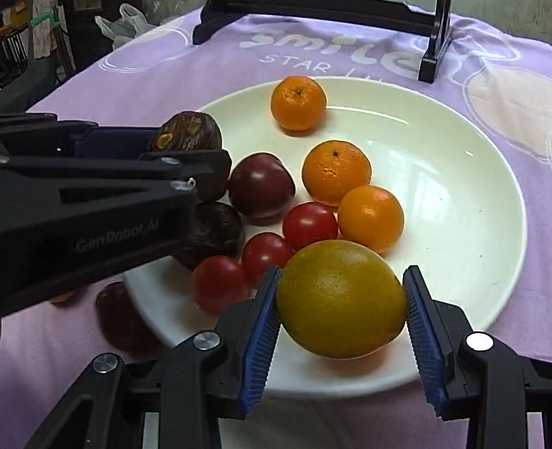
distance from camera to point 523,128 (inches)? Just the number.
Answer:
10
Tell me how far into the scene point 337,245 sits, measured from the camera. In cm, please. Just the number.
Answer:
10
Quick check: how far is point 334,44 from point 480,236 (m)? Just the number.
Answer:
0.32
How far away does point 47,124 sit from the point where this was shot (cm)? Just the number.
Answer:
13
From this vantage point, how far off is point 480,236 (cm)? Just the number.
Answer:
19
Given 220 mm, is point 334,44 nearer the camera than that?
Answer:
no
